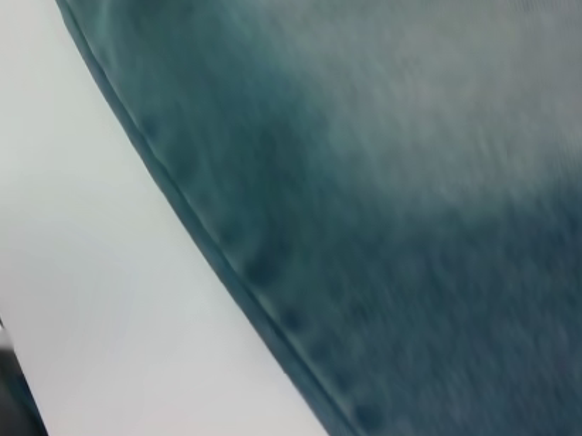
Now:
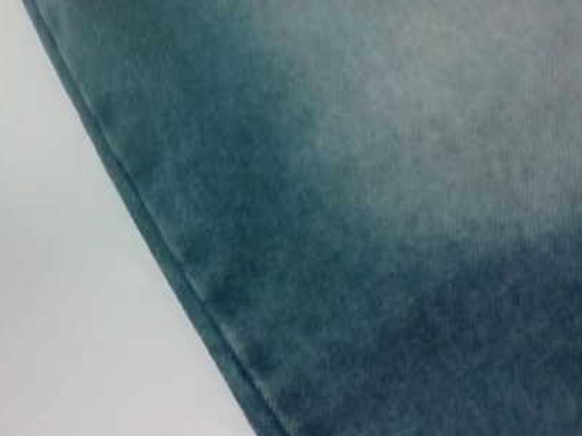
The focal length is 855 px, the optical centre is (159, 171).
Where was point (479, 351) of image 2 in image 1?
[477, 300]
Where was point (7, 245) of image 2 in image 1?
[70, 250]
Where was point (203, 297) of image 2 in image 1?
[240, 274]
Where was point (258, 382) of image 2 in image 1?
[291, 340]
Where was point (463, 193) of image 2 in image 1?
[456, 171]
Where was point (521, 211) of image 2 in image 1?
[505, 182]
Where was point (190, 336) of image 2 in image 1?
[232, 313]
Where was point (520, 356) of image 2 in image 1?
[512, 300]
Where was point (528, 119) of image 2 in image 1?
[506, 107]
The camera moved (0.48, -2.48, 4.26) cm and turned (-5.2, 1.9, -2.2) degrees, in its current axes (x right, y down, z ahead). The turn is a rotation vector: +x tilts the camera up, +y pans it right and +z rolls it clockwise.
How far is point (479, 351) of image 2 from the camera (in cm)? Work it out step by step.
In image 1: (477, 300)
Lens distortion: small
Corrected for the turn = (477, 300) rotated by (5.2, -1.9, 2.2) degrees = (439, 232)
Disparity in y = 232 - 351 = -119 px
Pixels from centre = 232 - 171 = 61 px
Depth = (focal length * move down - pixels from centre * move ahead) / disparity = (855 * (-2.48) - 61 * 4.26) / (-119) = (-2120.4 - 259.86) / (-119) = -2380.26 / (-119) = 20.0 cm
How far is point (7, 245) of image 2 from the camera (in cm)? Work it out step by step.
In image 1: (70, 250)
Lens distortion: small
Corrected for the turn = (70, 250) rotated by (5.2, -1.9, 2.2) degrees = (40, 168)
Disparity in y = 168 - 245 = -77 px
Pixels from centre = 168 - 171 = -3 px
Depth = (focal length * move down - pixels from centre * move ahead) / disparity = (855 * (-2.48) - (-3) * 4.26) / (-77) = (-2120.4 - (-12.78)) / (-77) = -2107.62 / (-77) = 27.4 cm
